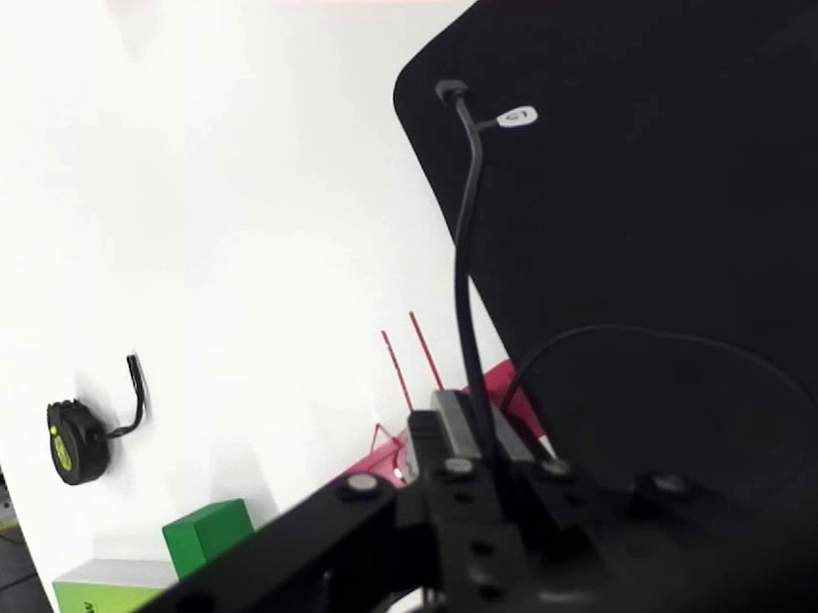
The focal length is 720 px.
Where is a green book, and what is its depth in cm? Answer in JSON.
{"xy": [103, 588], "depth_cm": 71.2}
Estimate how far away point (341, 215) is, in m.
0.444
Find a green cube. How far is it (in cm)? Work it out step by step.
Position in the image: (209, 529)
Opposite edges: (170, 553), (248, 515)
Apparent span = sqrt((248 - 170)^2 + (553 - 515)^2) = 87 px
Real span ≈ 7.0 cm
Depth = focal length * real span / apparent span = 720 * 7.0 / 87 = 57.9 cm
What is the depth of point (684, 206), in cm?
30.7
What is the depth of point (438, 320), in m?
0.411
